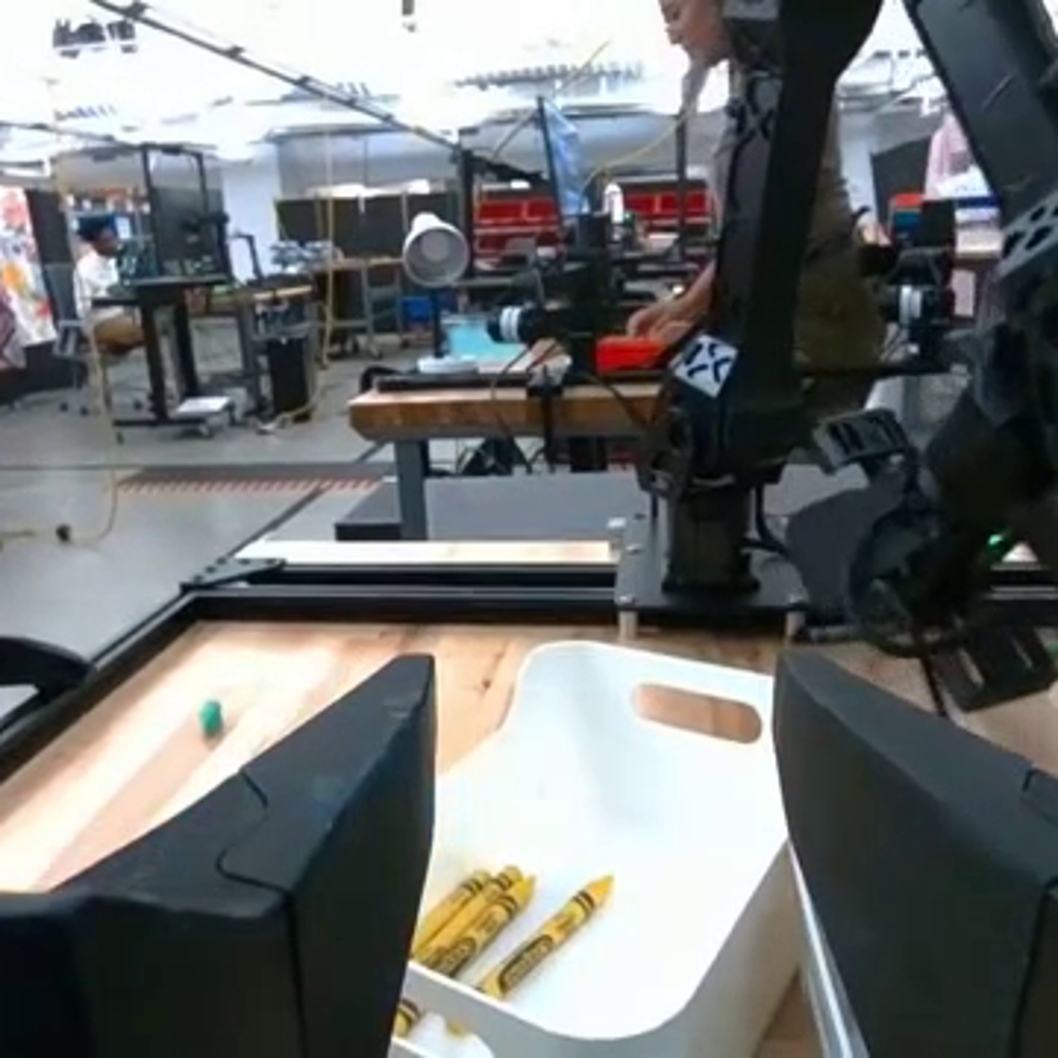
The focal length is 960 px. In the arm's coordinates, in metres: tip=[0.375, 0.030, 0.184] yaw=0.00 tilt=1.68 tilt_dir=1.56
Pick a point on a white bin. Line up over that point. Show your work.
White bin: pixel (595, 792)
Spot straight below the gripper: below the image
Error right in the image ≈ 0.012 m
Error up in the image ≈ 0.269 m
Image right, in the arm's axes = (cos(yaw), sin(yaw)) = (cos(0.00), sin(0.00)) = (1.000, 0.000)
Image up, in the arm's axes = (-sin(yaw), cos(yaw)) = (0.000, 1.000)
Move = error right × image right + error up × image up = 0.012 × (1.000, 0.000) + 0.269 × (0.000, 1.000) = (0.012, 0.269) m
Target = tip + move = (0.375, 0.030) + (0.012, 0.269) = (0.387, 0.299) m
Length of the move = √(0.012² + 0.269²) = 0.269 m
Already lined up (within 0.02 m)? 0.269 ≥ 0.02, so no
